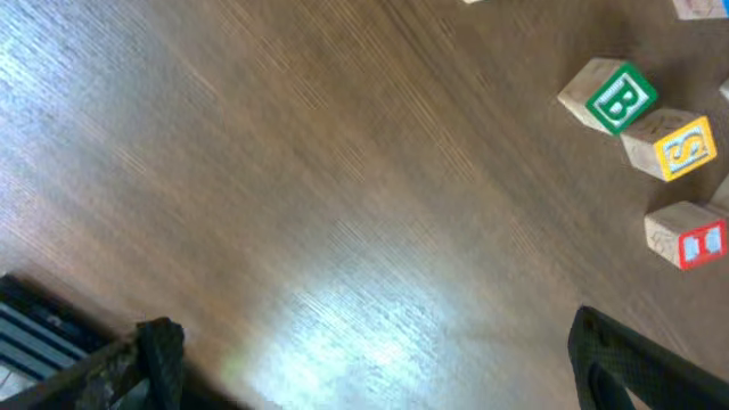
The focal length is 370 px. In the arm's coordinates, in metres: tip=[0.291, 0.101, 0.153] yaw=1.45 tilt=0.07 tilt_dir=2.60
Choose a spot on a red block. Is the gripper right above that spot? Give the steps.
Red block: pixel (689, 238)
Spot straight below the gripper: (357, 161)
Gap right in the image ≈ 0.221 m
Gap up in the image ≈ -0.044 m
Image right, in the arm's axes = (cos(yaw), sin(yaw)) = (cos(1.45), sin(1.45)) = (0.121, 0.993)
Image up, in the arm's axes = (-sin(yaw), cos(yaw)) = (-0.993, 0.121)
Move = gap right × image right + gap up × image up = 0.221 × (0.121, 0.993) + (-0.044) × (-0.993, 0.121) = (0.070, 0.214) m
Goal = tip + move = (0.291, 0.101) + (0.070, 0.214) = (0.361, 0.315) m
Length of the move = √(0.070² + 0.214²) = 0.225 m
Lined up (within 0.02 m)? 0.225 ≥ 0.02, so no
